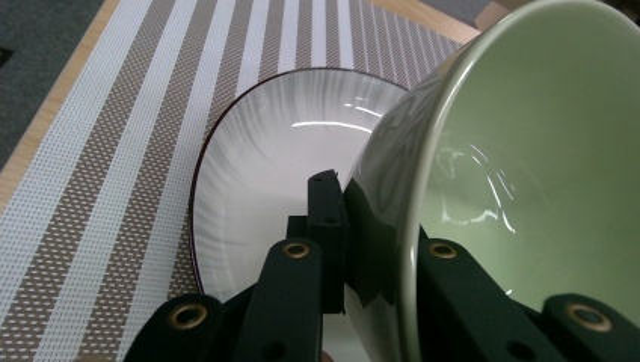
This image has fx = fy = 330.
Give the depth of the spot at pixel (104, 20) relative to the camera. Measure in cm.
17.3cm
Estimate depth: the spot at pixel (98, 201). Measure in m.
0.131m
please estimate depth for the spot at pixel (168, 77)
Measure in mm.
172mm
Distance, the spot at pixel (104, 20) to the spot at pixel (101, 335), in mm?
157mm
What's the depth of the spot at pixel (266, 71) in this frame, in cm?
20.4cm
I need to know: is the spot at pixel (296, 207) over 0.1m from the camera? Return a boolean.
true
